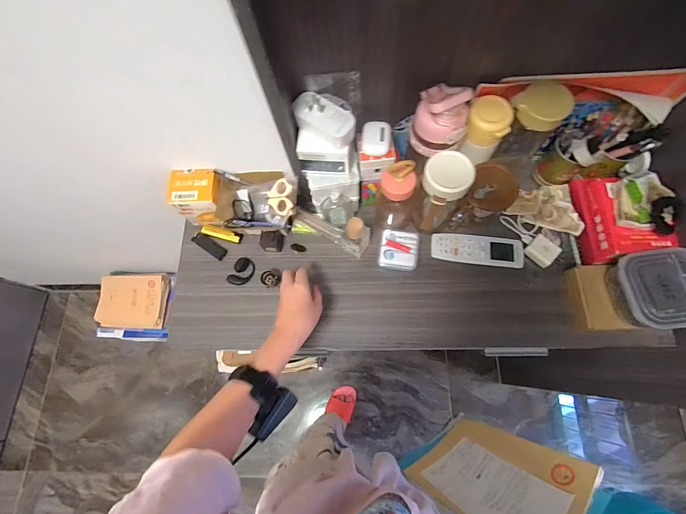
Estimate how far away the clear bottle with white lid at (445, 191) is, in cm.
53.4
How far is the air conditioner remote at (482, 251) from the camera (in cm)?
59.4
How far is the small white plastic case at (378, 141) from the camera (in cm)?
52.0
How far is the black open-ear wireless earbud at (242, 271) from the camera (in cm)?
62.2
